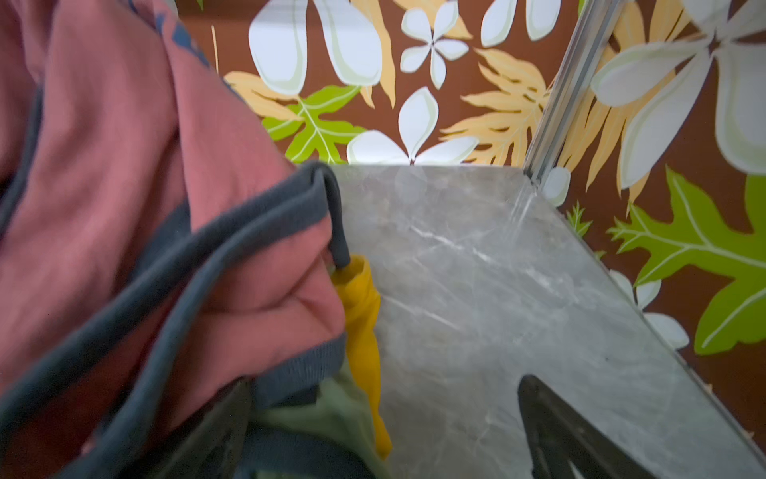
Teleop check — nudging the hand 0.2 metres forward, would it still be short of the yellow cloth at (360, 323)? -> nope
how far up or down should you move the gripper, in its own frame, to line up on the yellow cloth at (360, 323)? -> You'd move 0.051 metres down.
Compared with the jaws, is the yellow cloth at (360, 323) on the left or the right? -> Left, I think.
